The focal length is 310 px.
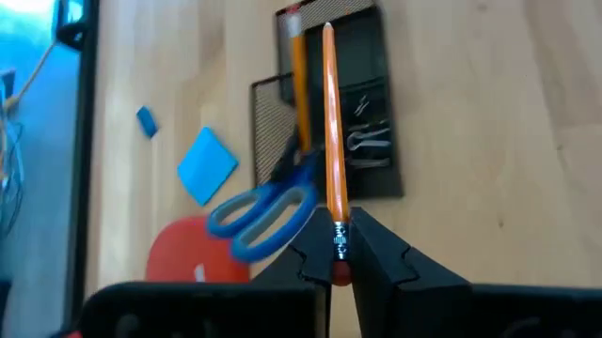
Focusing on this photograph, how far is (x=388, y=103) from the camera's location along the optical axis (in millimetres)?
285

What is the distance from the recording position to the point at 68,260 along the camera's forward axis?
480mm

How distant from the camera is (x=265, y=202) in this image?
0.213 metres

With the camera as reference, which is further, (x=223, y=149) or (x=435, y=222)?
(x=223, y=149)

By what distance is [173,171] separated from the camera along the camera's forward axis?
0.429 meters

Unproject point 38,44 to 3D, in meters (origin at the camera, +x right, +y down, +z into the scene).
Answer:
(-2.342, -1.124, 2.655)

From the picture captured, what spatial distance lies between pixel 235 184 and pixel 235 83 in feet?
0.449

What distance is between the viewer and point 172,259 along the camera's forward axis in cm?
36.9

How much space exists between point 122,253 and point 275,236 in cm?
37.3

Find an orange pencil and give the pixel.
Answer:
[331,132]

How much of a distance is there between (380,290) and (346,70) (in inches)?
11.75

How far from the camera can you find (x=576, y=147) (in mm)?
240

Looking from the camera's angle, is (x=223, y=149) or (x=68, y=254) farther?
(x=68, y=254)

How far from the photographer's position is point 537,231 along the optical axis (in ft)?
0.795

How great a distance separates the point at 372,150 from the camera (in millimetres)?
284

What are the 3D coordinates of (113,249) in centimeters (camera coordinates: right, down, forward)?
(-28.8, 11.7, 45.7)

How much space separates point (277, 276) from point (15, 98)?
3727 mm
